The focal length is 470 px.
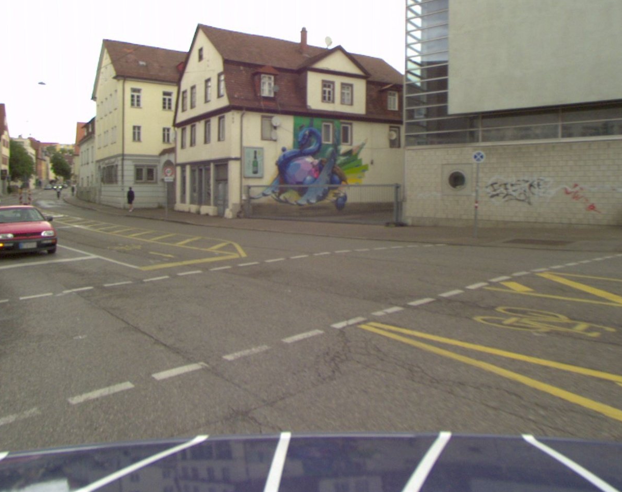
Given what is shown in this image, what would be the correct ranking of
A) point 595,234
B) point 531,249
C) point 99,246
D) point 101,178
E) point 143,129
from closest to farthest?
1. point 531,249
2. point 99,246
3. point 595,234
4. point 143,129
5. point 101,178

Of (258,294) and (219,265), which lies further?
(219,265)

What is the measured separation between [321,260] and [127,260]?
5.23m

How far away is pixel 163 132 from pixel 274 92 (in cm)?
1535

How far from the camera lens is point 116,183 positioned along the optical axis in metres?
39.9

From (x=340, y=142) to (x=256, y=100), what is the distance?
21.8 ft

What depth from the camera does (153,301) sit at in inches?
303

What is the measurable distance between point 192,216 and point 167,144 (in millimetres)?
12368

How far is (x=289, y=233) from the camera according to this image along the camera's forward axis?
21083mm

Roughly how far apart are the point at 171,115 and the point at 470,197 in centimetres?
2815

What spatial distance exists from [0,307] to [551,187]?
732 inches

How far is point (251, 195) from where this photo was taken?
28.7 m

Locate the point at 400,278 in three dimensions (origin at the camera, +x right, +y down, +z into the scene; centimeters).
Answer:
(163, 56, 899)

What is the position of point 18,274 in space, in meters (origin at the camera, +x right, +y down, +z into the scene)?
(-6.73, 0.64, 10.63)

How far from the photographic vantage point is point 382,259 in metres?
11.6

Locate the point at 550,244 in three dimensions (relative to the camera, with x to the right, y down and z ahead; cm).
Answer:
(721, -10, 1480)

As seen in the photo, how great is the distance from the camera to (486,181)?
2022 cm

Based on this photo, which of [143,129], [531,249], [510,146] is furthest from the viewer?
[143,129]

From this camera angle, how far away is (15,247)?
39.8ft

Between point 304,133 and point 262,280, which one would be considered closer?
point 262,280

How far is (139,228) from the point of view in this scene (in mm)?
22312

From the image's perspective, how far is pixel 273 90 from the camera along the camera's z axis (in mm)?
30705
